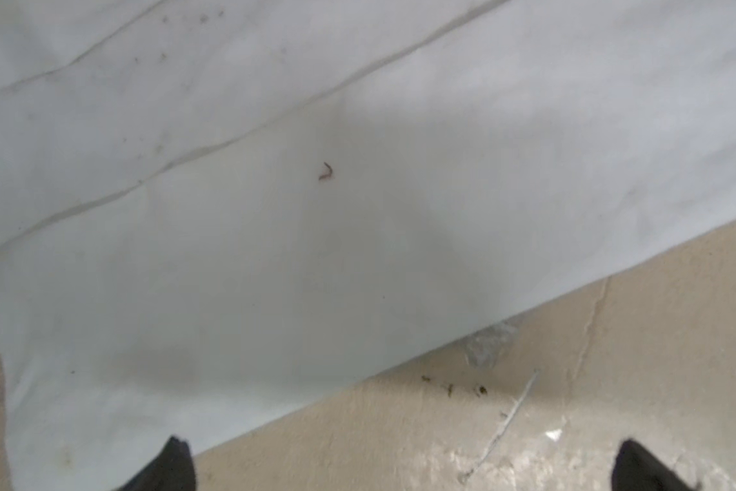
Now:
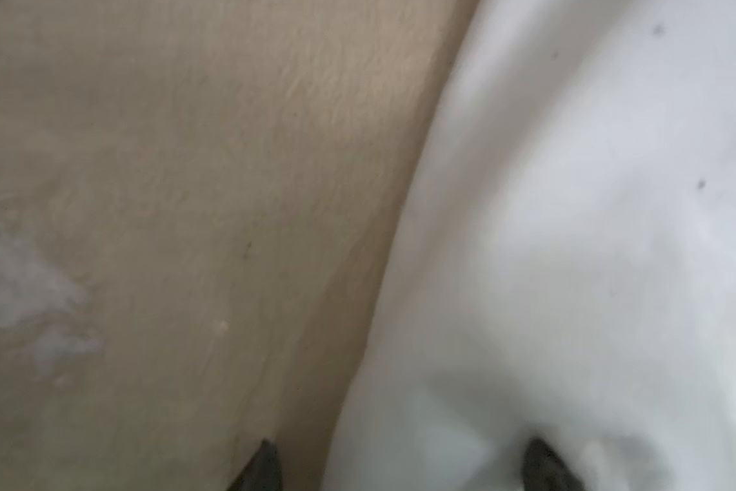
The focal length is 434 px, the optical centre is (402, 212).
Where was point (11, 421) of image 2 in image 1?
out of view
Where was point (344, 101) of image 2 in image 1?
out of view
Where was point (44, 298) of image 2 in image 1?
out of view
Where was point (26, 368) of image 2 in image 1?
out of view
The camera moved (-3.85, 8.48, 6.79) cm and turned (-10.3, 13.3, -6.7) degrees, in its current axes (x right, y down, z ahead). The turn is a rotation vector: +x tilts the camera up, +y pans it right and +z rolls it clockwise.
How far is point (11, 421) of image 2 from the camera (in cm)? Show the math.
Same point in image 1: out of view, so can't triangulate
Depth: about 8.8 cm
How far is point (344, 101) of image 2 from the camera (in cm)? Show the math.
Same point in image 1: out of view, so can't triangulate
Depth: about 8.4 cm
